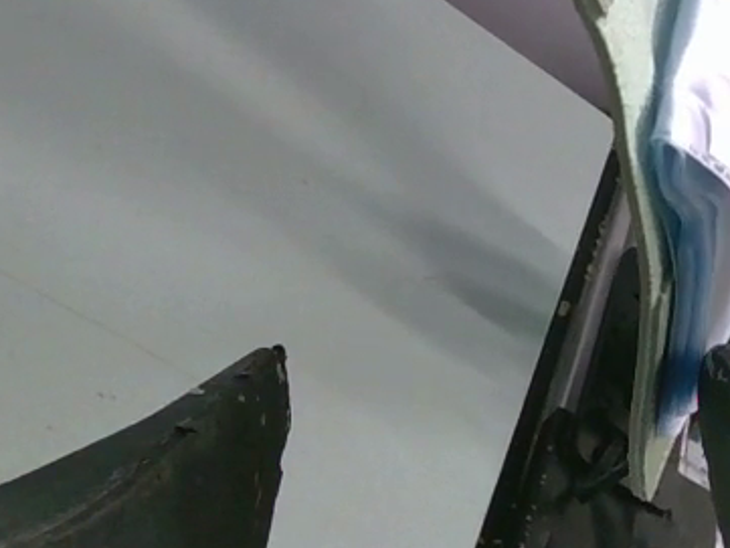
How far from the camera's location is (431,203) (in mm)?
564

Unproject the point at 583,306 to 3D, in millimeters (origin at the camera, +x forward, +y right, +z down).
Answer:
(559, 144, 21)

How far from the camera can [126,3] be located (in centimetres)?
55.4

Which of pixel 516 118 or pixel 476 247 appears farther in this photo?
pixel 516 118

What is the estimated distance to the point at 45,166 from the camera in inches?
18.04

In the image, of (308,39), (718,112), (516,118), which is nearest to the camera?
(718,112)

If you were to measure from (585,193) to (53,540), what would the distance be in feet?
1.984

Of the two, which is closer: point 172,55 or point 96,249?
point 96,249

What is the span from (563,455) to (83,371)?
25.0 cm

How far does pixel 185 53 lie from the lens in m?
0.550

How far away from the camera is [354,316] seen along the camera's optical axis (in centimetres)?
48.3

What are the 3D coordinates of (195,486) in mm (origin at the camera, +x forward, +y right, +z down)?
(109, -20, 25)

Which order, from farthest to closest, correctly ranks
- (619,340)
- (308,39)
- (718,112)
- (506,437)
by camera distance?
1. (308,39)
2. (619,340)
3. (506,437)
4. (718,112)

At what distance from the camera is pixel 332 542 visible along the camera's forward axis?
0.401 metres

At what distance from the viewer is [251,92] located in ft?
1.819

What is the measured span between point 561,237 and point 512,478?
0.201 m

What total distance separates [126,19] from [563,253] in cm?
31.5

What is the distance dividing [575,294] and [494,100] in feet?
0.589

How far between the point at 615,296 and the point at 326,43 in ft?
0.873

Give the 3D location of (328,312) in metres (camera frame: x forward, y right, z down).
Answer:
(0.476, -0.018, 0.020)

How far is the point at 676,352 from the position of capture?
0.426ft

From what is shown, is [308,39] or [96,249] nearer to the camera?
[96,249]

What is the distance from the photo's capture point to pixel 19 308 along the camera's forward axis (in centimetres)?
40.9
